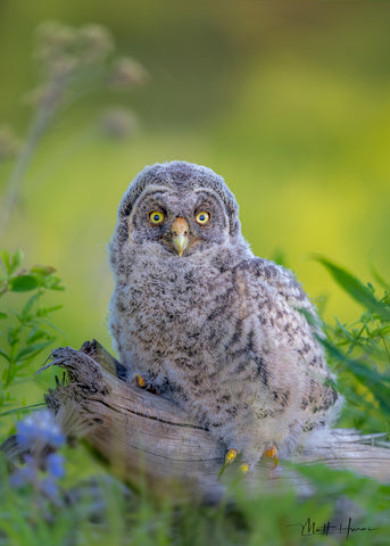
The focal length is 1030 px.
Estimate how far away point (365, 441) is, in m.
1.21
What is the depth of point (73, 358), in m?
1.04
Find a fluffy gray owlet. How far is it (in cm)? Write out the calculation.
Pixel: (214, 314)
Endpoints: (134, 180), (291, 448)
Size in pixels = √((291 − 134)² + (448 − 180)²) = 311 px
Actual size ≈ 35.4 cm
Distance = focal length × actual size ÷ size in pixels = 1030 × 35.4 ÷ 311 = 117.2 cm
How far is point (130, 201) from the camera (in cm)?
123.6
